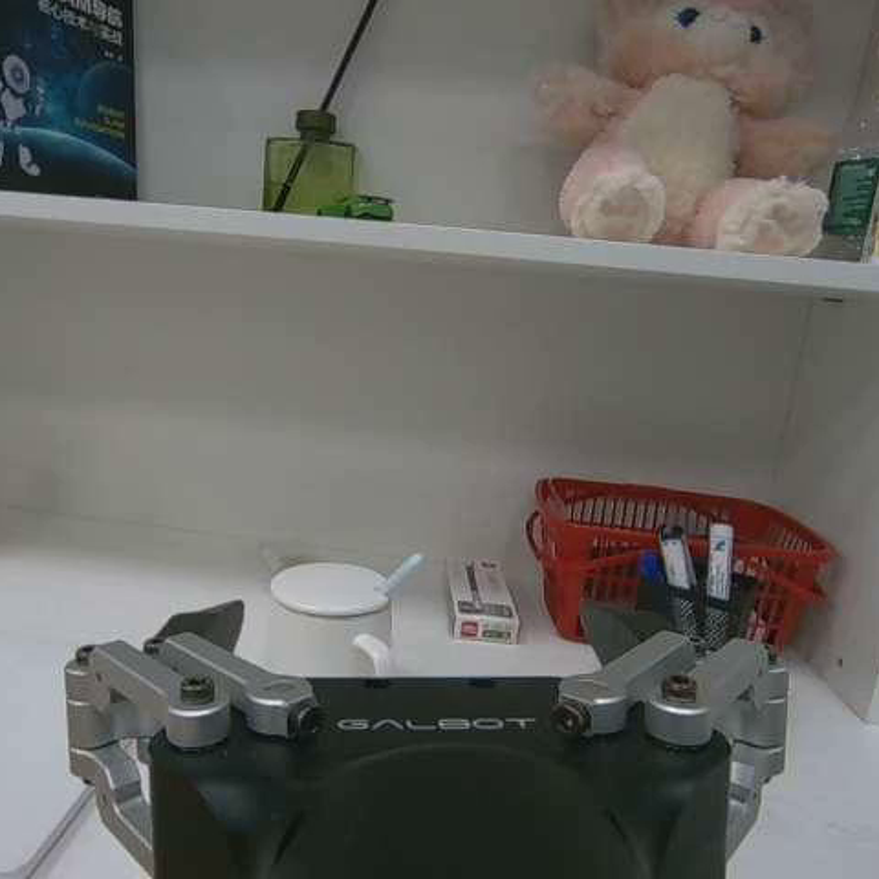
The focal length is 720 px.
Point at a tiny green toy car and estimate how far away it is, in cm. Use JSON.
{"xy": [358, 206], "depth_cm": 56.1}
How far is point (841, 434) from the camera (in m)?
0.645
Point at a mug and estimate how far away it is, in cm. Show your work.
Location: (328, 614)
Edges: (270, 619), (390, 619)
Apparent span = 390 − 270 = 120 px
Actual span ≈ 8.0 cm
Distance = focal length × actual span ÷ apparent span = 720 × 8.0 ÷ 120 = 48.0 cm
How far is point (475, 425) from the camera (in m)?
0.788
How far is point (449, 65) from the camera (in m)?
0.717
